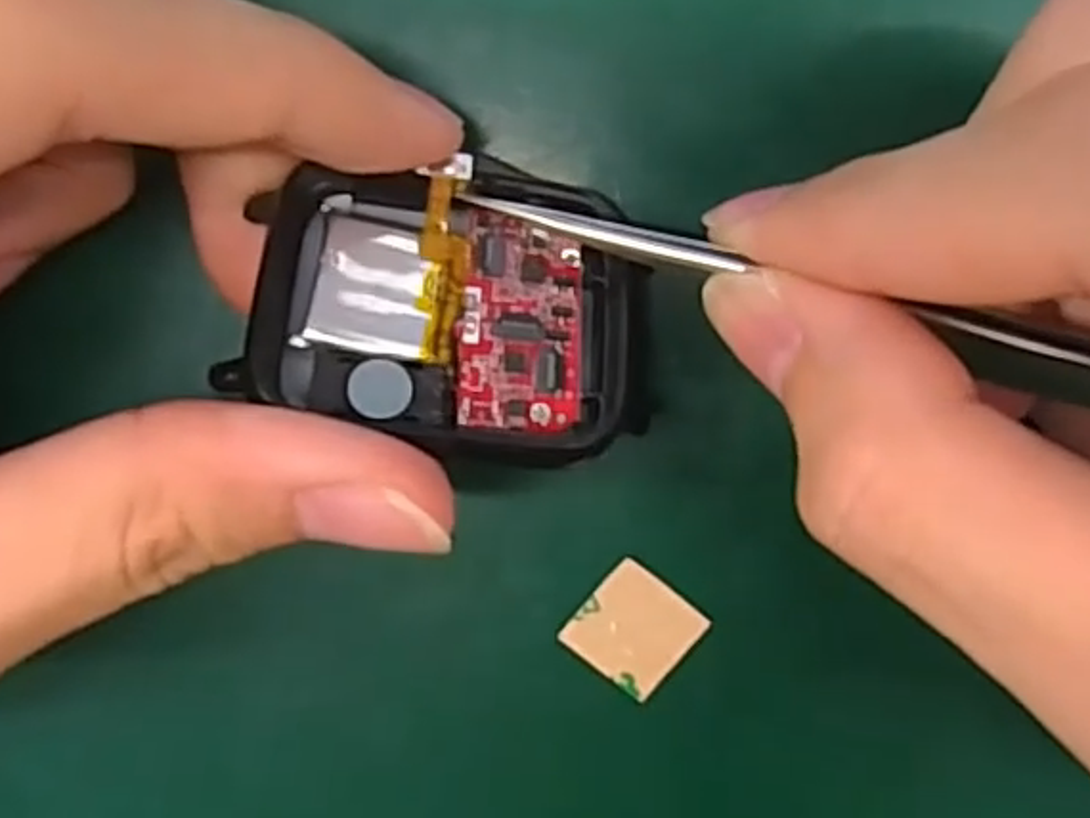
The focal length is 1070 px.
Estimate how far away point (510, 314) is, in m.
0.127
